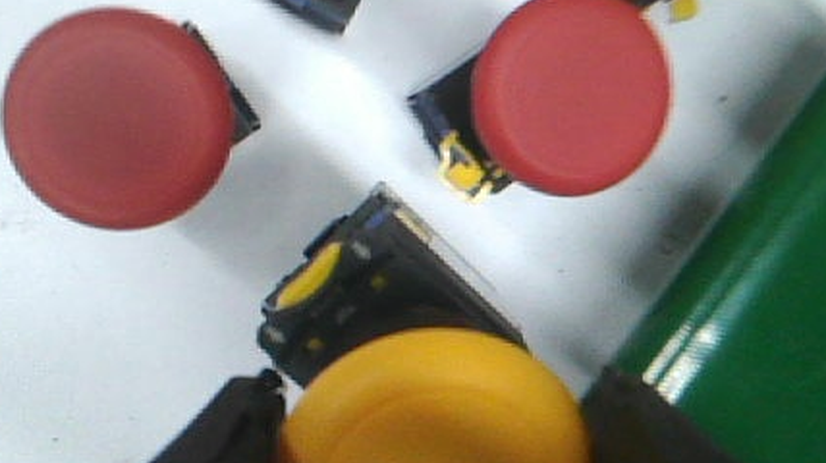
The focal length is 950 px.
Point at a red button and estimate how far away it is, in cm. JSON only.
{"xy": [118, 105], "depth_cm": 16.6}
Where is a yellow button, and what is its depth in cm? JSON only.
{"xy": [431, 460], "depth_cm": 11.2}
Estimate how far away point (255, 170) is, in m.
0.24
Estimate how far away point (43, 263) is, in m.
0.24
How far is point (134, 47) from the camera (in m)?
0.17
